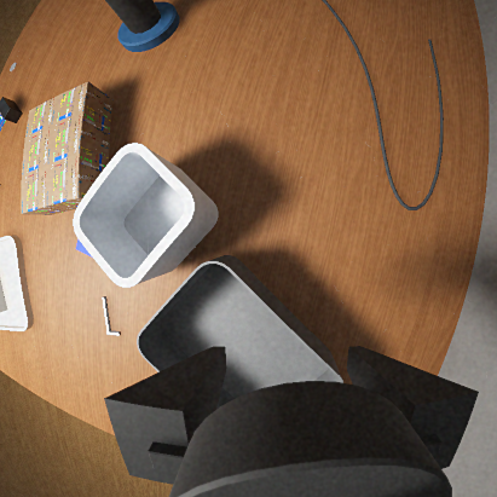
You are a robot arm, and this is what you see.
Measure the sideways offset of the hex key at (108, 321) from the jaws. Give it in centimetres.
22.1 centimetres left
The box at (64, 150): offset from the fingertips, in the hand frame, in centimetres?
24.0 centimetres left; 17.7 centimetres up; 9.4 centimetres forward
Does the hand have to go higher or lower in its camera image to point at the bin at (142, 217)?
Up
